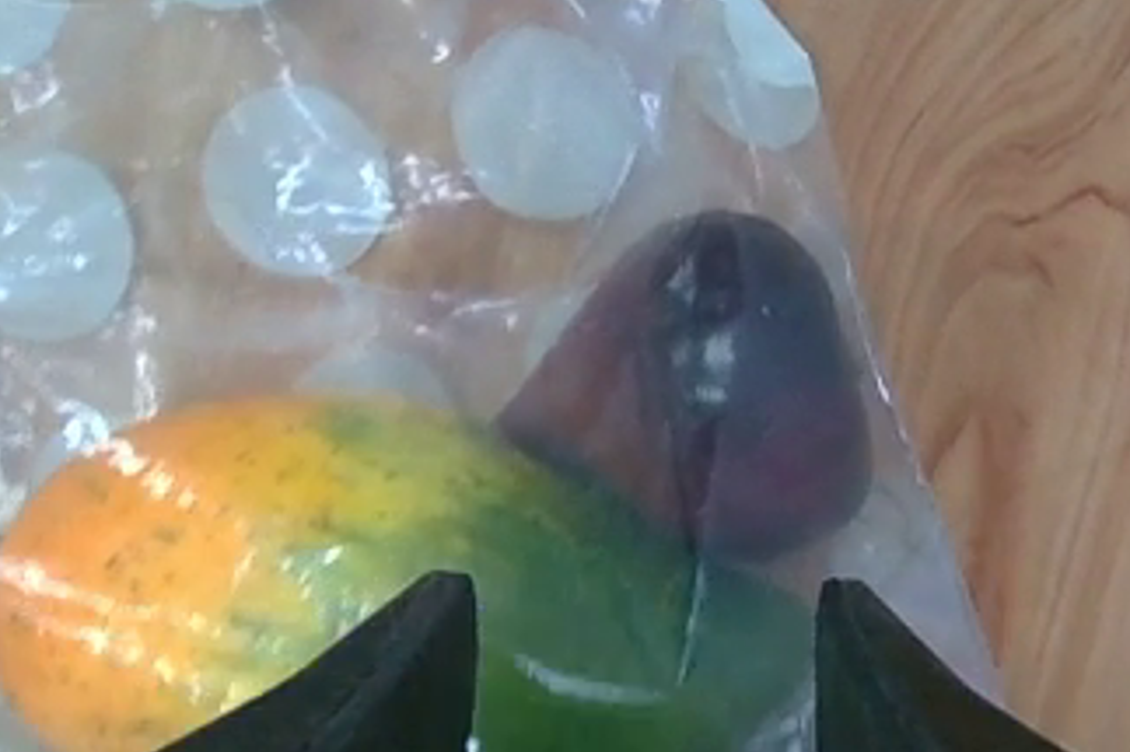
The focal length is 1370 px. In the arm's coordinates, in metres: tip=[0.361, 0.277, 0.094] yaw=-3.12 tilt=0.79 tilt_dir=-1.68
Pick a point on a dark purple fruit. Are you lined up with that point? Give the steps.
Dark purple fruit: pixel (697, 382)
Spot straight below the gripper: (620, 565)
Offset right in the picture ~ 0.011 m
Offset up in the picture ~ 0.023 m
Picture right, in the arm's axes = (cos(yaw), sin(yaw)) = (cos(-3.12), sin(-3.12)) = (-1.000, -0.022)
Picture up, in the arm's axes = (-sin(yaw), cos(yaw)) = (0.022, -1.000)
Move = offset right * picture right + offset up * picture up = 0.011 * (-1.000, -0.022) + 0.023 * (0.022, -1.000) = (-0.010, -0.023) m
Goal = tip + move = (0.361, 0.277) + (-0.010, -0.023) = (0.351, 0.254) m
Distance to move = sqrt((-0.010)**2 + (-0.023)**2) = 0.025 m
Lined up (within 0.02 m)? 0.025 >= 0.02, so no
